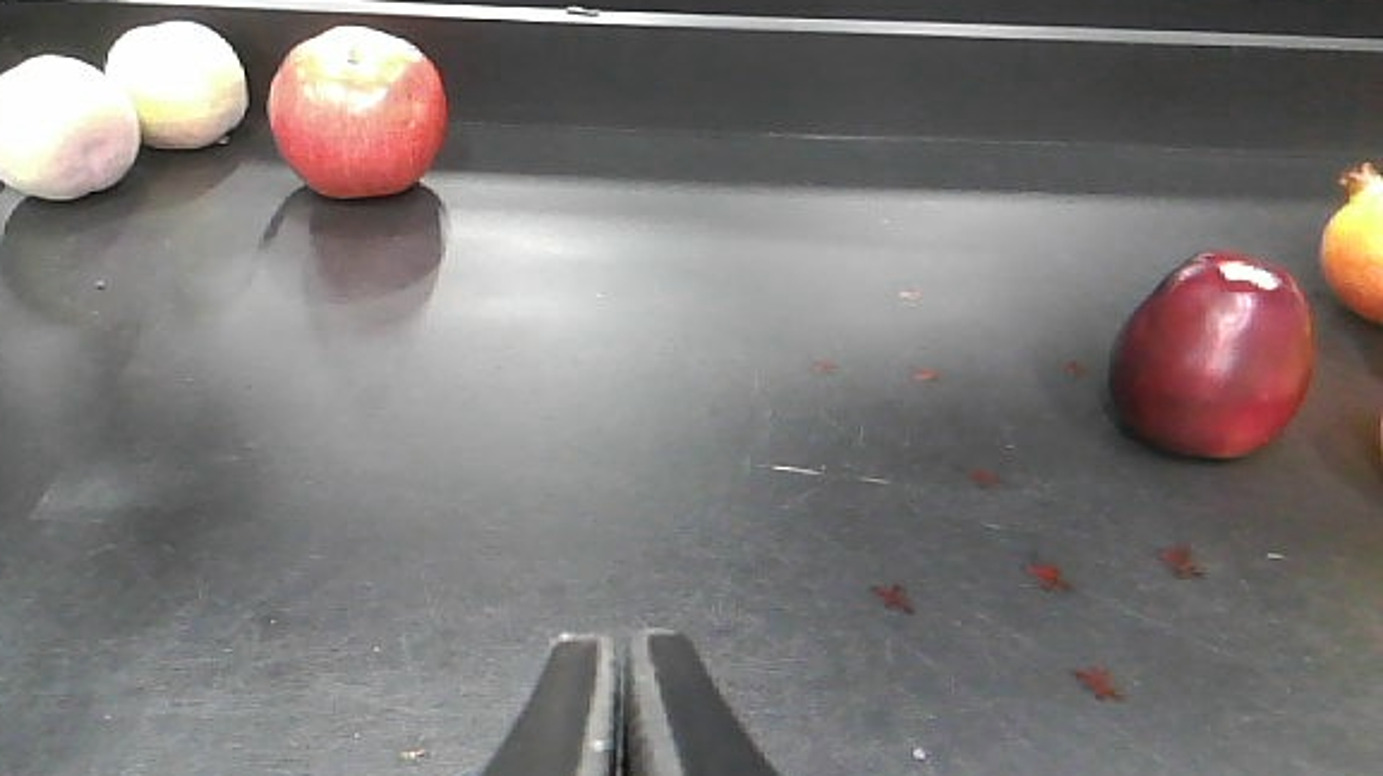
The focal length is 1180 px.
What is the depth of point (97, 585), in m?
0.441
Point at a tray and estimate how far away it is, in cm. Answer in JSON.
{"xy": [228, 535], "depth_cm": 46.7}
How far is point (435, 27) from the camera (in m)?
0.769
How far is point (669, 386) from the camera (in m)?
0.564
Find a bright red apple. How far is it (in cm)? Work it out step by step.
Location: (358, 99)
Edges: (269, 112), (447, 112)
Span in the image = 447 - 269 = 178 px
True span: about 9.9 cm
Depth = focal length * true span / span in the image = 1180 * 9.9 / 178 = 65.6 cm
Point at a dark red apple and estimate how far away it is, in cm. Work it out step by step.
Location: (1216, 350)
Edges: (1182, 452), (1247, 257)
Span in the image = sqrt((1247 - 1182)^2 + (452 - 257)^2) = 206 px
True span: about 8.6 cm
Depth = focal length * true span / span in the image = 1180 * 8.6 / 206 = 49.3 cm
